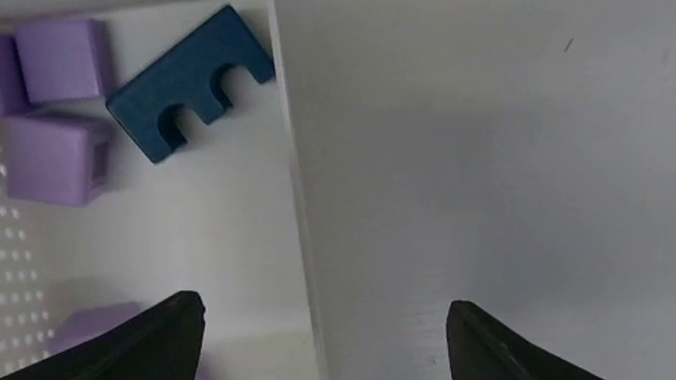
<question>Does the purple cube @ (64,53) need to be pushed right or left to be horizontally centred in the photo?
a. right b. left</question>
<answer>a</answer>
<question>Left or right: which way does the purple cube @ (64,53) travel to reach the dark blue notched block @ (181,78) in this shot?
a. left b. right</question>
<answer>b</answer>
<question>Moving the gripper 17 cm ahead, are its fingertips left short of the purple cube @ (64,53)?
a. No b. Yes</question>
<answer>a</answer>
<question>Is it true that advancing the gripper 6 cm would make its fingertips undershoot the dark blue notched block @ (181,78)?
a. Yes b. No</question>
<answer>a</answer>
